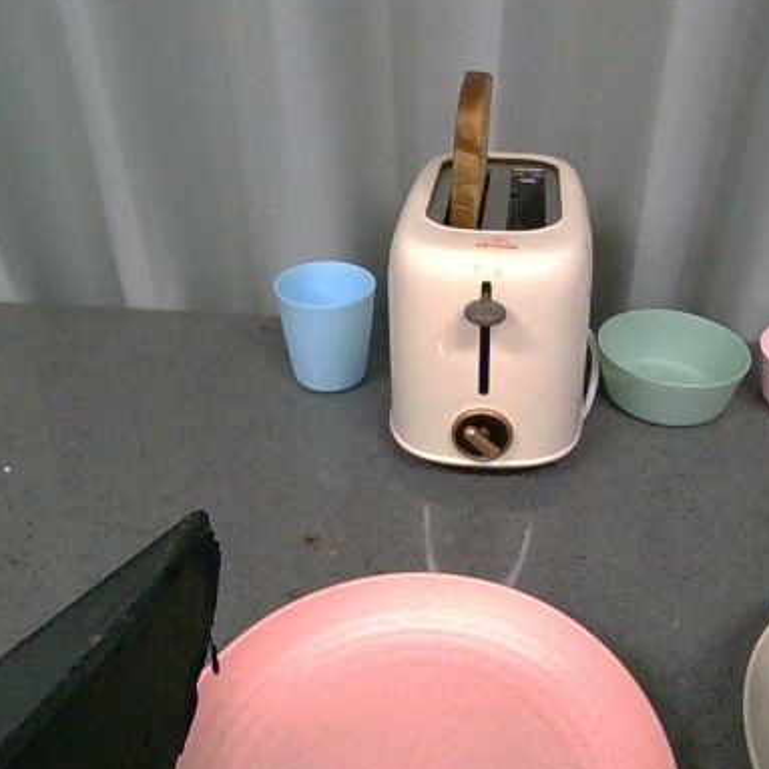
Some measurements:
- pointing at the pink plate @ (424, 711): required horizontal and vertical move
Use cm.
- 3.2 cm to the left and 27.3 cm down in the gripper's own frame.
- Along the gripper's pointing direction, how far is the fingertip plane from the pink plate @ (424, 711)? Use cm.
- The pink plate @ (424, 711) is 18.1 cm ahead.
